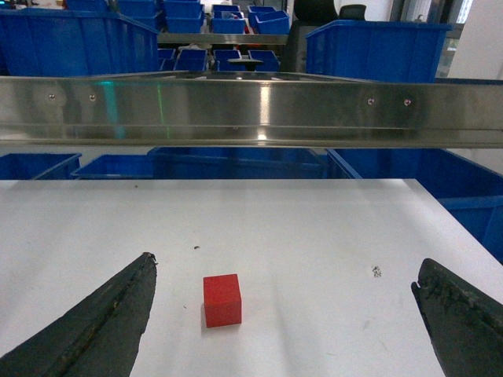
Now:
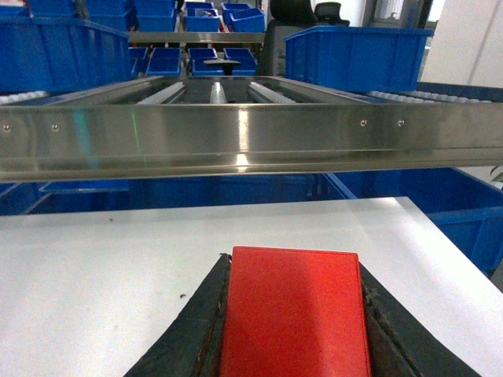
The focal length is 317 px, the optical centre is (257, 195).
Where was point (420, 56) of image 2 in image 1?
[438, 50]
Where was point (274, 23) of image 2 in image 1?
[297, 24]
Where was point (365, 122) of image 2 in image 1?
[372, 100]
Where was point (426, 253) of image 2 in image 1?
[427, 225]
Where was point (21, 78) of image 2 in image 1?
[62, 67]
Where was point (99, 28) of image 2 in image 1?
[132, 22]
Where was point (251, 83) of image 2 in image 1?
[271, 78]
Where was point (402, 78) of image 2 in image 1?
[420, 73]
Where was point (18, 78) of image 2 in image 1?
[59, 67]
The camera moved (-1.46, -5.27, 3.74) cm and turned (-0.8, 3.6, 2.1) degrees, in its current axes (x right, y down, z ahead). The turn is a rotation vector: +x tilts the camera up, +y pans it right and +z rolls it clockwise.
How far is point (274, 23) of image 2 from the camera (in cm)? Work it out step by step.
In image 1: (297, 24)
Lens distortion: small
With the camera's turn undone = (297, 24) rotated by (0.8, -3.6, -2.1) degrees = (271, 18)
Parallax in y = 18 - 23 = -5 px, too small to triangulate
Estimated depth ≈ 163.9 cm
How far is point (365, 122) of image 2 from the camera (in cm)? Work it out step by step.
In image 1: (372, 100)
Lens distortion: small
With the camera's turn undone = (372, 100) rotated by (0.8, -3.6, -2.1) degrees = (347, 93)
Parallax in y = 93 - 122 = -29 px
Pixels from centre = 93 - 195 = -102 px
Depth = (focal length × move down - pixels from centre × move ahead) / parallax = (317 × (-5.27) - (-102) × 3.74) / (-29) = (-1670.59 - (-381.48)) / (-29) = -1289.11 / (-29) = 44.5 cm
